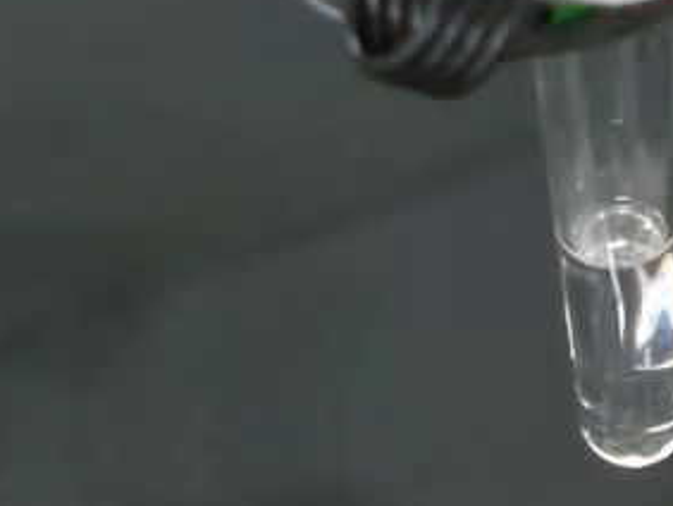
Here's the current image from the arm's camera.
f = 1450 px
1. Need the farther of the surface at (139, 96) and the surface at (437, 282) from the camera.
the surface at (139, 96)
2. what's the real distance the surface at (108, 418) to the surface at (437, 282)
104 millimetres
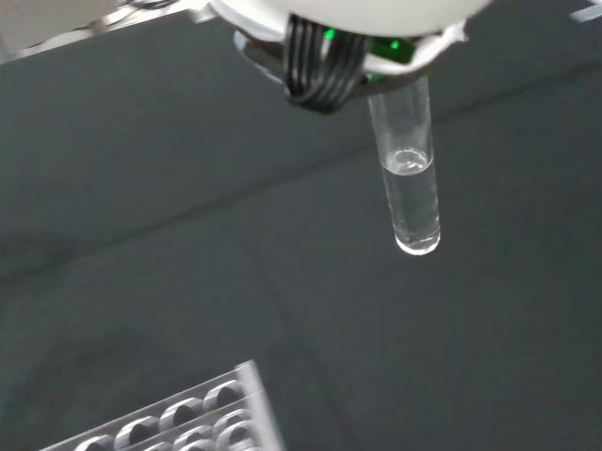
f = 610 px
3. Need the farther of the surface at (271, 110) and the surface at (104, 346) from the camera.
the surface at (271, 110)
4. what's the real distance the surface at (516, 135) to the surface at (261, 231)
259 millimetres
